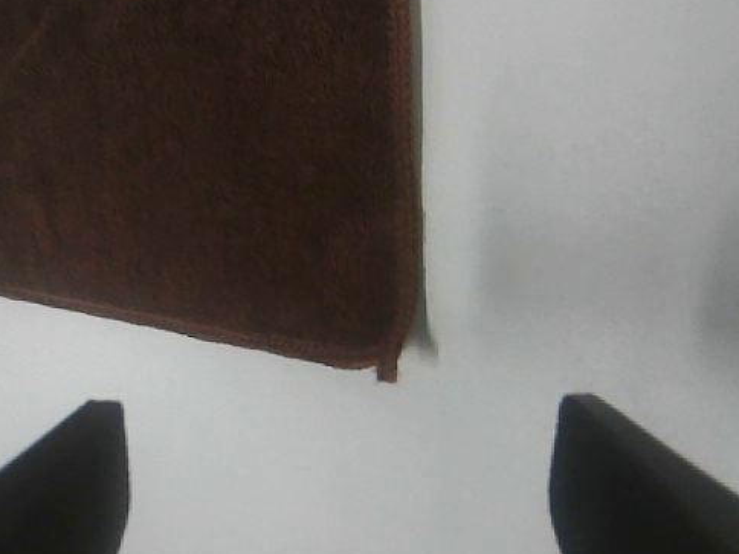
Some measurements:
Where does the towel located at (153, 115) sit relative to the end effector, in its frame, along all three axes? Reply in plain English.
The towel located at (153, 115) is 2.1 inches left, 1.2 inches up and 5.1 inches forward.
